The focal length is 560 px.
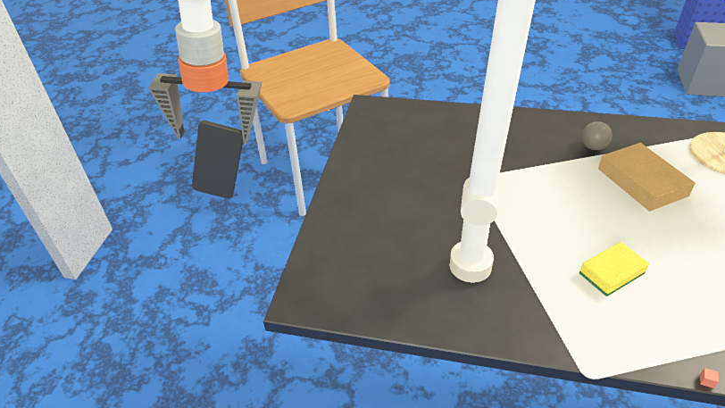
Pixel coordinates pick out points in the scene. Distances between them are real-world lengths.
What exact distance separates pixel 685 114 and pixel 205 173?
94.61 inches

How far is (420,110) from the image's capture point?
4.242 feet

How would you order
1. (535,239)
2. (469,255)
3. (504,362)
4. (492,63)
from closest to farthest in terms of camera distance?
(492,63), (504,362), (469,255), (535,239)

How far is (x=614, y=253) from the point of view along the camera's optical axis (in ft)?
3.023

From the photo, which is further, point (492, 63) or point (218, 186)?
point (218, 186)

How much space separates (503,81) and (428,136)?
539mm

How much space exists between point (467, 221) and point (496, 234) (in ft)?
0.604

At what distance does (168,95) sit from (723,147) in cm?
105.0

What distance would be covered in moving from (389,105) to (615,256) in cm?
61.0

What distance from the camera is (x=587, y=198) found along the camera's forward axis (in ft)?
3.466

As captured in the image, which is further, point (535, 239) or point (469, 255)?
point (535, 239)

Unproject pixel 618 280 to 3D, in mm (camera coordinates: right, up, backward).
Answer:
(395, -119, -881)

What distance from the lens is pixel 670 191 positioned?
1012 mm

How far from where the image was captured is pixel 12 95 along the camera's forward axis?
1615mm

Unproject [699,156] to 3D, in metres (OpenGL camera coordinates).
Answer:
(0.658, 0.093, -1.120)

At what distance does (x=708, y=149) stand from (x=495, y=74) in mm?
697

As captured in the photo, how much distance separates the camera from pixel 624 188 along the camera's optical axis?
1.065m

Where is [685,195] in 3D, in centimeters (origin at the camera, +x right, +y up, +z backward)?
(58.6, 1.6, -104.0)

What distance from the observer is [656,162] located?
3.517 feet

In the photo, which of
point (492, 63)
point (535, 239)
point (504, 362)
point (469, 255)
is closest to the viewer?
point (492, 63)

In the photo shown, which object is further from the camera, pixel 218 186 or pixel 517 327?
pixel 218 186

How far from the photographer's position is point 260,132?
2.317 meters

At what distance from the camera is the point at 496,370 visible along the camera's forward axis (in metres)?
1.670
